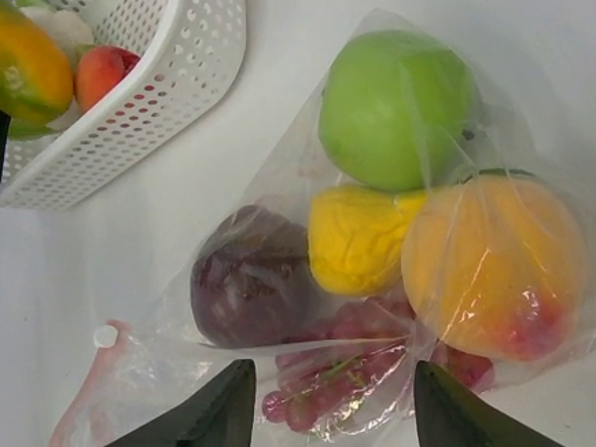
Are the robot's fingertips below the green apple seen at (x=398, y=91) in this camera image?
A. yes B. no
A
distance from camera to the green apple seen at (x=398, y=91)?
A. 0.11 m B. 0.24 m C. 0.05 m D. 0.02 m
B
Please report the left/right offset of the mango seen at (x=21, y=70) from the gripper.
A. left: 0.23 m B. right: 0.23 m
A
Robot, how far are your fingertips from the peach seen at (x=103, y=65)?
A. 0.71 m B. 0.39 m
B
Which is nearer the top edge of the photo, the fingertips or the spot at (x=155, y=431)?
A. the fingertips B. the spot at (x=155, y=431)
A
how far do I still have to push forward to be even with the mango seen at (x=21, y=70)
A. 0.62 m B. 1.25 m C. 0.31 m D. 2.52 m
C
